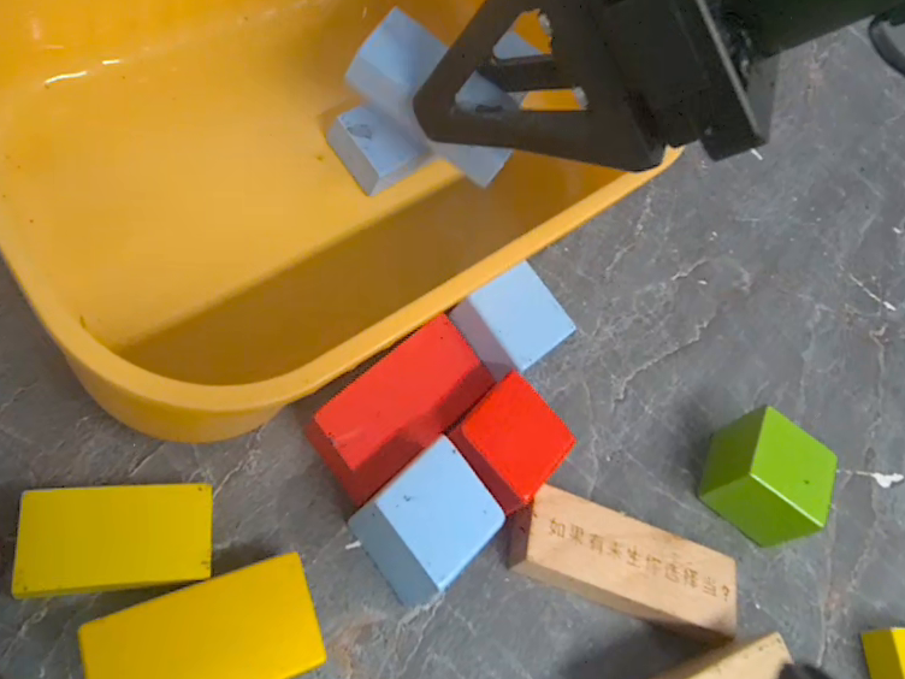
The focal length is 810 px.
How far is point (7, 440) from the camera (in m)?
0.232
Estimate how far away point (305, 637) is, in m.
0.219
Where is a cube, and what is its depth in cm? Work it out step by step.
Pixel: (772, 473)
Edges: (737, 526), (803, 432)
Size in pixels = √((803 - 737)² + (526 - 432)²) = 115 px
Physical size ≈ 3.9 cm
Depth = focal length × physical size / size in pixels = 810 × 3.9 / 115 = 27.5 cm
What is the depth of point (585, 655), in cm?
25.5
